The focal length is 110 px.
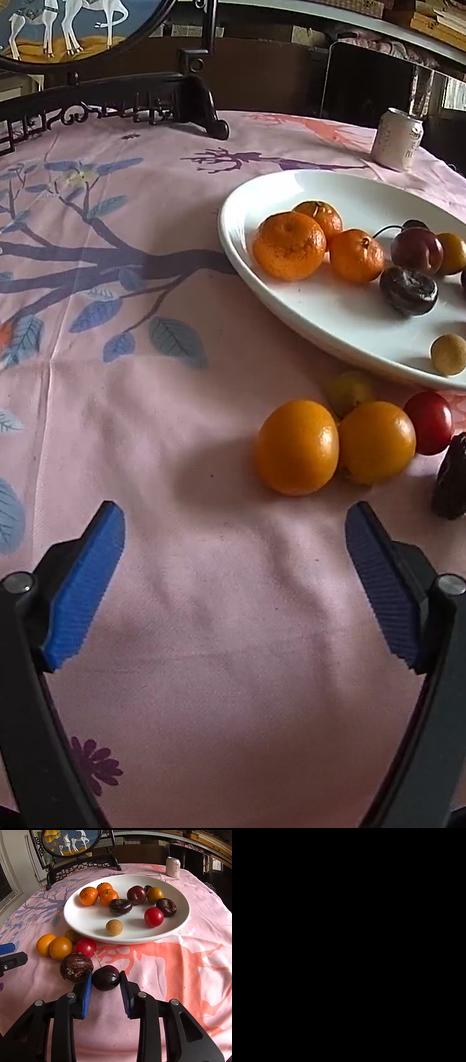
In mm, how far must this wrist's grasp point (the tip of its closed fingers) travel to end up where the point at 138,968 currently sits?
40

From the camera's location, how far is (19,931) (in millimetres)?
227

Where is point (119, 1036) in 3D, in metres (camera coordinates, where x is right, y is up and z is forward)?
(0.006, -0.097, 0.088)

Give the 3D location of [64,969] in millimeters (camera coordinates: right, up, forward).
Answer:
(-56, -26, 109)

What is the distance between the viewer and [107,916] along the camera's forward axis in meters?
0.20

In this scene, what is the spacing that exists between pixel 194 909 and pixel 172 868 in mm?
266

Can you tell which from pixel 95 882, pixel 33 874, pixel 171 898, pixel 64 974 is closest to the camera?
pixel 64 974

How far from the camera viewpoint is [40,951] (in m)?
0.14

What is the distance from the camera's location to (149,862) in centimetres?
84.1

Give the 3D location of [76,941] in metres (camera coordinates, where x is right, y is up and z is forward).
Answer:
(-0.060, 0.007, 0.161)

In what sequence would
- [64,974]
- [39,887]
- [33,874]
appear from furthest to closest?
[39,887] > [33,874] > [64,974]

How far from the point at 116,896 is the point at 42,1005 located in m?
0.21

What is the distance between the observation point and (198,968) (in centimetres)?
12.2

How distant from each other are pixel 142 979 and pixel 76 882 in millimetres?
434

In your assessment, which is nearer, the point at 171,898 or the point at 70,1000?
the point at 70,1000

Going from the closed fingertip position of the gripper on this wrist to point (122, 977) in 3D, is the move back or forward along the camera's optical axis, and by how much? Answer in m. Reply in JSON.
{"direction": "back", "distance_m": 0.023}

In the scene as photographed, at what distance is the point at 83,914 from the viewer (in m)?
0.21

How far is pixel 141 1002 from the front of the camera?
0.236ft

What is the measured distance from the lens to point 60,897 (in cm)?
30.9

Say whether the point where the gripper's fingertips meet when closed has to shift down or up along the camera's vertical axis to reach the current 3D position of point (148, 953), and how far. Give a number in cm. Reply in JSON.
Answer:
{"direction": "up", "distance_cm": 2.6}

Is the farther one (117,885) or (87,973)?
(117,885)

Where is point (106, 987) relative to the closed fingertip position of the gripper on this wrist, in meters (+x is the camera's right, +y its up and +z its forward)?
(0.000, -0.005, -0.021)

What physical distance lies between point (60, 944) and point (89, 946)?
0.138ft

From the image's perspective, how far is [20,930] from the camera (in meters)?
0.23

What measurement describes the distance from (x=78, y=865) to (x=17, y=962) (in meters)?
0.55

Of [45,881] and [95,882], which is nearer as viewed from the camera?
[95,882]

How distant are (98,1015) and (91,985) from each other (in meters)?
0.04
